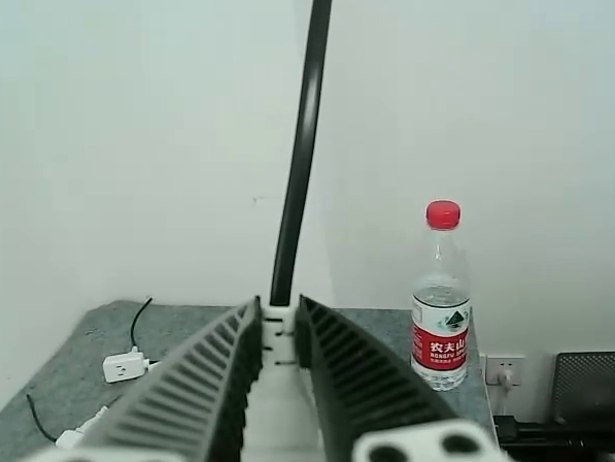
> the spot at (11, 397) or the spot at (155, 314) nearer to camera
spot at (11, 397)
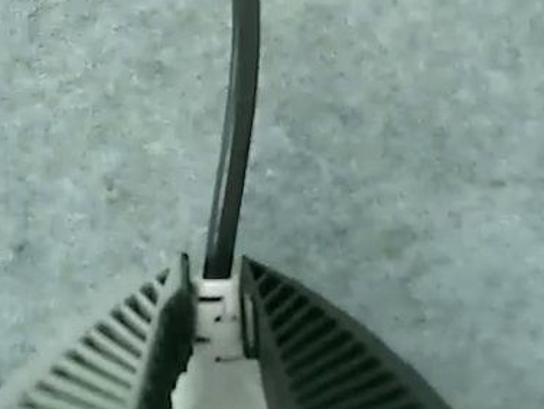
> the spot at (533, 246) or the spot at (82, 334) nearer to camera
spot at (82, 334)
